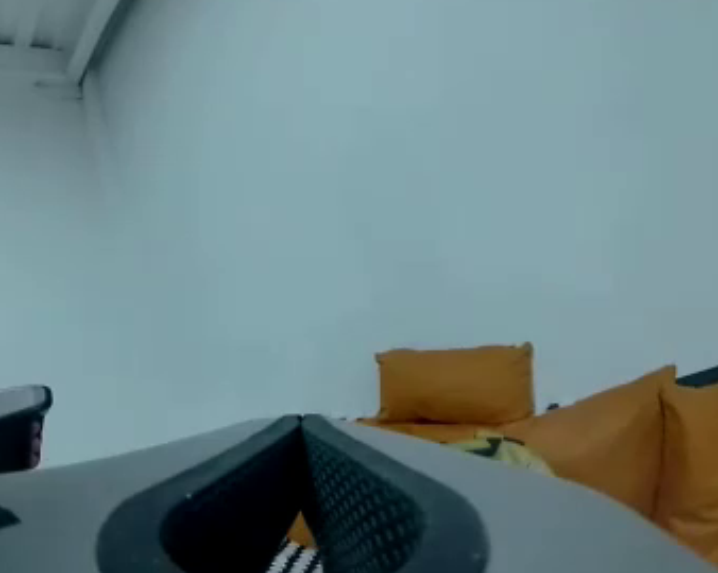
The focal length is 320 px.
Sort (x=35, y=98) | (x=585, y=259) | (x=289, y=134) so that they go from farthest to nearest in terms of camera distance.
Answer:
(x=35, y=98) > (x=289, y=134) > (x=585, y=259)

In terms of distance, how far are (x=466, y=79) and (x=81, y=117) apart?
157.1 cm

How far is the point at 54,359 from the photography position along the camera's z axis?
2.917 feet

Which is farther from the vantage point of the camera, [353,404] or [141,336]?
[141,336]

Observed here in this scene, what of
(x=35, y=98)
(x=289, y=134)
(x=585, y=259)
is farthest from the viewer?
(x=35, y=98)

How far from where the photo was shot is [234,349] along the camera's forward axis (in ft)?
2.882

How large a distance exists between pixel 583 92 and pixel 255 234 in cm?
73.7

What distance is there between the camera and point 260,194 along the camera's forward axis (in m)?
0.746

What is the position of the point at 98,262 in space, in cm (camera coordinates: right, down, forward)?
(-106.5, -9.3, 106.0)

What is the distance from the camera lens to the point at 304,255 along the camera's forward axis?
2.372 feet

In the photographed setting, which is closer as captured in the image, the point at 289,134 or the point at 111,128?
the point at 289,134

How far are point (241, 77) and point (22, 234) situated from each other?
3.466ft

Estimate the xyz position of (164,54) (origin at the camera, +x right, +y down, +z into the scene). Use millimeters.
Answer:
(-623, -780, 793)

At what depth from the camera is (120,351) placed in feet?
3.579

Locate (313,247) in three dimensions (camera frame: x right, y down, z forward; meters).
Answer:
(-0.101, -0.088, 0.710)

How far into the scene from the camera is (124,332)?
1112 millimetres

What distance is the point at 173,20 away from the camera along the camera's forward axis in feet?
2.446

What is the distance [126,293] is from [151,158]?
58.9 centimetres

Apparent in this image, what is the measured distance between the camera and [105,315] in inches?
41.78

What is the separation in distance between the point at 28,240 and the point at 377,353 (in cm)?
134.5

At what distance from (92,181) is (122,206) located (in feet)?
0.820

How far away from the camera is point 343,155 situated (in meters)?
0.634

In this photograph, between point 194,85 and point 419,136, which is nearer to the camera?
point 419,136
